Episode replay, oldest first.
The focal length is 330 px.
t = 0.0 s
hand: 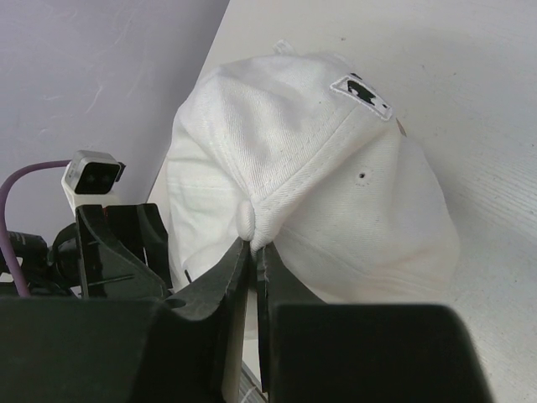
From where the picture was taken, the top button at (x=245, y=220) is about 137 millimeters away.
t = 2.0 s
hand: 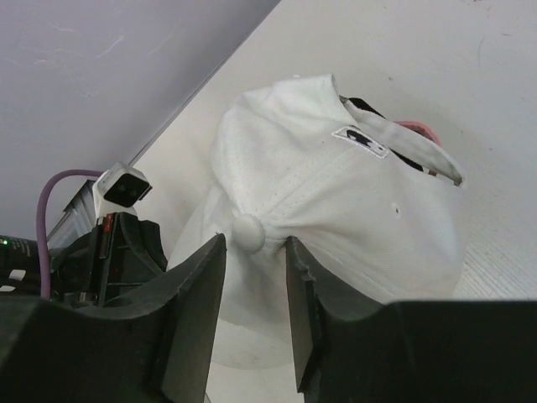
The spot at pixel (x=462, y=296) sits 365 millimeters from the camera.
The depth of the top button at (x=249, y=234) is 154 millimeters.
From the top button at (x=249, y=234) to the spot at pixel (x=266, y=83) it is 461 millimeters.
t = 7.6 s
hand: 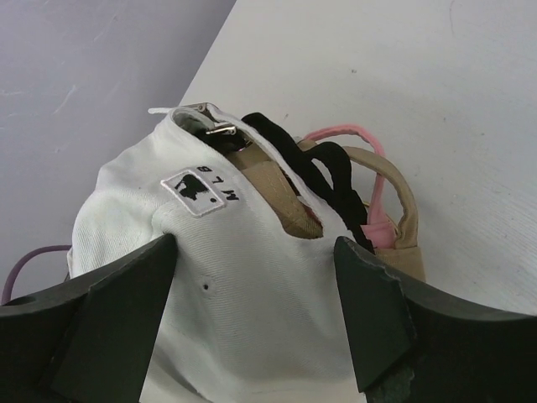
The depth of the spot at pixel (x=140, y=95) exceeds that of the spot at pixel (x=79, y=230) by 426 millimeters.
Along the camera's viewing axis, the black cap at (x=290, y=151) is 172 millimeters out.
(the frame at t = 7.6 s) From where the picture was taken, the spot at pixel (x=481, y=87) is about 307 millimeters away.
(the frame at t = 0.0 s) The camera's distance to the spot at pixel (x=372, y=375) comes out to 29 millimeters.
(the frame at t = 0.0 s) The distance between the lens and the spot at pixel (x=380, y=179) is 166 millimeters.
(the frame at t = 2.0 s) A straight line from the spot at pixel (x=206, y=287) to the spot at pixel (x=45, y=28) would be 537 millimeters long.
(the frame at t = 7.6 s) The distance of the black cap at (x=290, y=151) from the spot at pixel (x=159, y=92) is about 513 millimeters.
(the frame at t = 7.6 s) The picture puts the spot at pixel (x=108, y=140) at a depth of 601 millimeters.
